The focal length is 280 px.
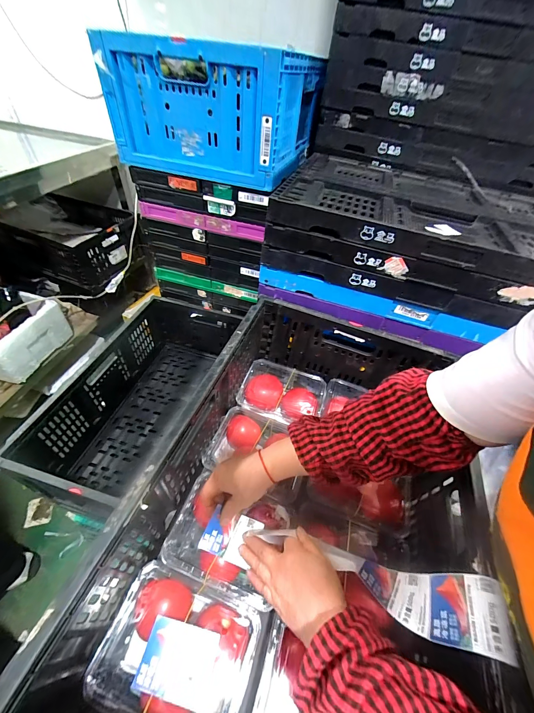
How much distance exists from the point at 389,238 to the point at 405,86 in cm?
40.4

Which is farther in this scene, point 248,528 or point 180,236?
point 180,236

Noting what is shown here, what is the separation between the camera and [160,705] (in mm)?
297

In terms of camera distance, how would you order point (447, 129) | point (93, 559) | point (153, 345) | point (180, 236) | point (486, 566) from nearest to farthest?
point (93, 559), point (486, 566), point (447, 129), point (180, 236), point (153, 345)

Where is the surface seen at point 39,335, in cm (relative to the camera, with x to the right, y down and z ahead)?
(-83.6, -7.7, 102.4)

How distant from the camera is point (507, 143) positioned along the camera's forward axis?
579mm

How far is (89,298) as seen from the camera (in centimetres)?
119.4

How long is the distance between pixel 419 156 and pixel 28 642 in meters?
0.98

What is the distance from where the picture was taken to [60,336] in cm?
111.4

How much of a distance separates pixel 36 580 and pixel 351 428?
112.0 centimetres

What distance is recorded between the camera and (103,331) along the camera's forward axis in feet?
4.73

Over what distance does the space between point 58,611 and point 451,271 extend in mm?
625

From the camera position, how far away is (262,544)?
14.83 inches

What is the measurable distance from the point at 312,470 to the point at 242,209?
609 mm

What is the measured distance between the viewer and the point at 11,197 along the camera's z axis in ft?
3.87

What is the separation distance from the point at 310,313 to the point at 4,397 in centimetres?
111.0

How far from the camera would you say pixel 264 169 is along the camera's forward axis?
59.7cm

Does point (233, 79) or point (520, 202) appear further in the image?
point (520, 202)

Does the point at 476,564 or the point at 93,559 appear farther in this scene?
the point at 476,564

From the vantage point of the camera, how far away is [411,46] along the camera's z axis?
1.722 ft

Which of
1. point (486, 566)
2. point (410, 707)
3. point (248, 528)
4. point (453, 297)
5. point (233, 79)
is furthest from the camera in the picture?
point (233, 79)

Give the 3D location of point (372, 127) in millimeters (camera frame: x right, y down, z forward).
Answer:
(241, -519, 632)

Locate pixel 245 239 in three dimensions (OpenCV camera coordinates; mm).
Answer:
(-57, -306, 728)
